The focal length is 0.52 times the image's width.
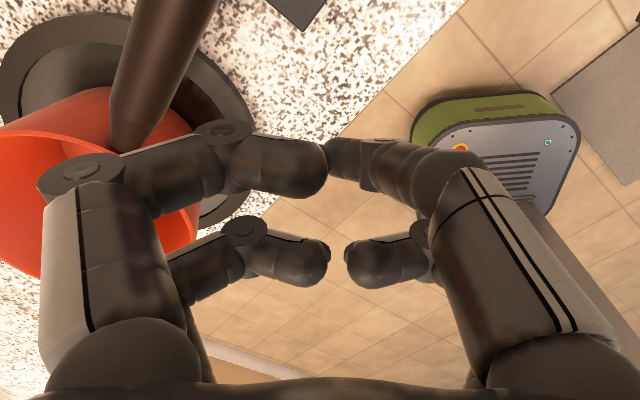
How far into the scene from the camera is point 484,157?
1.02m

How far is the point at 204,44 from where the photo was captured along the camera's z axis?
229mm

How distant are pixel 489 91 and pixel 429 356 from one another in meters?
1.88

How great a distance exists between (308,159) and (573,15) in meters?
1.30

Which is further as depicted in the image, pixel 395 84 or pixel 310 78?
pixel 395 84

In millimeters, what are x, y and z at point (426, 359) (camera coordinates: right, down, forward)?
(743, 1113, 2366)

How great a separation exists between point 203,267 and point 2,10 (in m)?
0.24

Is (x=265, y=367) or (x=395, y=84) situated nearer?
(x=395, y=84)

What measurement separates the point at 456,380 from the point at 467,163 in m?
3.04

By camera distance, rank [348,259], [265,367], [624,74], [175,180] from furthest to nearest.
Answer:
[265,367] → [624,74] → [348,259] → [175,180]

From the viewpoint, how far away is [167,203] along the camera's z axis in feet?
0.27

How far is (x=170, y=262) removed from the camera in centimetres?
10.3

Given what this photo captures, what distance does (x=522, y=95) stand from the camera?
41.43 inches

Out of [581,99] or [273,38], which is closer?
[273,38]

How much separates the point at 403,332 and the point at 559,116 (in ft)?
5.27

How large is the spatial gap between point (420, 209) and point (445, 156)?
1.4 centimetres

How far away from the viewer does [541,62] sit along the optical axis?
109.0 cm

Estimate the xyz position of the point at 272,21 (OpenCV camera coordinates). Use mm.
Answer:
(-31, -116, 221)

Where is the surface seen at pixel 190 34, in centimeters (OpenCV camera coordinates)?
(-4.3, -5.5, 11.2)

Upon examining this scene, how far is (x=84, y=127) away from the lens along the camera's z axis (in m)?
0.17

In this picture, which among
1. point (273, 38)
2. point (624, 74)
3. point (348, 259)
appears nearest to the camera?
point (348, 259)

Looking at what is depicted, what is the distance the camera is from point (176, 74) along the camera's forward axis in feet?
0.42

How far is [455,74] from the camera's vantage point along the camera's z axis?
111.1cm
